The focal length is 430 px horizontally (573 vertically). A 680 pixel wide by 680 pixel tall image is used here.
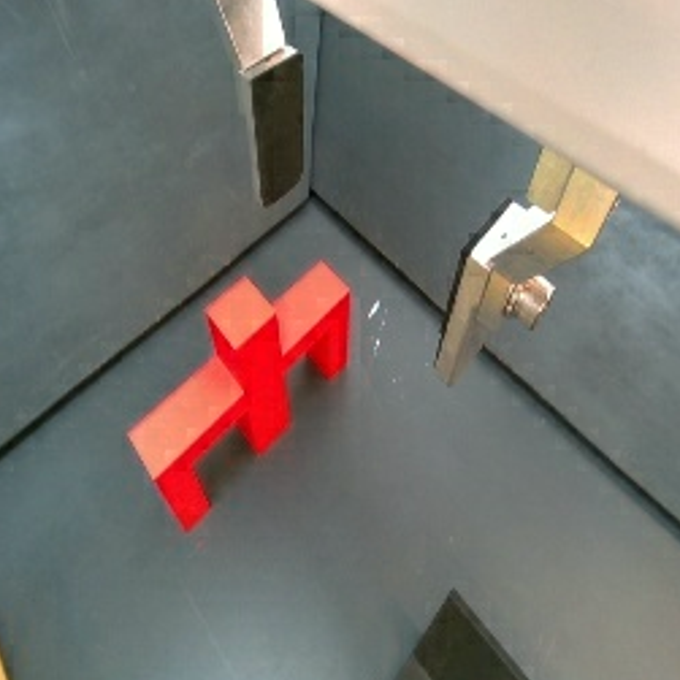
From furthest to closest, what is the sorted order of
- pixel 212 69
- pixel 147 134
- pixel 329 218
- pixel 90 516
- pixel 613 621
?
pixel 329 218
pixel 212 69
pixel 147 134
pixel 90 516
pixel 613 621

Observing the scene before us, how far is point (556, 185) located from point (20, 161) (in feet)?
1.169

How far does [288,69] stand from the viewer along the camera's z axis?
15.0 centimetres

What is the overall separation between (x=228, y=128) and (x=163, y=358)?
0.554 feet

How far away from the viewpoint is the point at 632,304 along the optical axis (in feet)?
0.990

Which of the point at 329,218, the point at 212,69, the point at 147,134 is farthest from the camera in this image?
the point at 329,218

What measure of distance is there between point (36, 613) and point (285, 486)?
16.6 centimetres

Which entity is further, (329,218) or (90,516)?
(329,218)

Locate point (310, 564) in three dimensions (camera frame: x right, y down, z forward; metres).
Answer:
(-0.020, 0.111, 0.277)

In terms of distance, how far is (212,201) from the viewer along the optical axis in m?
0.382

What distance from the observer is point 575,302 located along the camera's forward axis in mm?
322

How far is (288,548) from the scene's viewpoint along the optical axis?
282mm

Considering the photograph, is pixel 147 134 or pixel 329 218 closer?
pixel 147 134

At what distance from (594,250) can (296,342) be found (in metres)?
0.224

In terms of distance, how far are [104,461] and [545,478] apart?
324mm

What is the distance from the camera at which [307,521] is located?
0.954 ft

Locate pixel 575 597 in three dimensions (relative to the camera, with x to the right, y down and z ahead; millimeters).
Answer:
(151, 124, 272)

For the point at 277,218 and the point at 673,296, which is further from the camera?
the point at 277,218

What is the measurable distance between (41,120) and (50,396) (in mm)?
156

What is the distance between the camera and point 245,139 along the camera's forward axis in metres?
0.397

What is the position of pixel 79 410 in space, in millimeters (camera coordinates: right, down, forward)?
(-204, 41, 325)

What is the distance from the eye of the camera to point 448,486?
12.01 inches

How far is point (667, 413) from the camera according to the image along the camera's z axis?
29.3cm
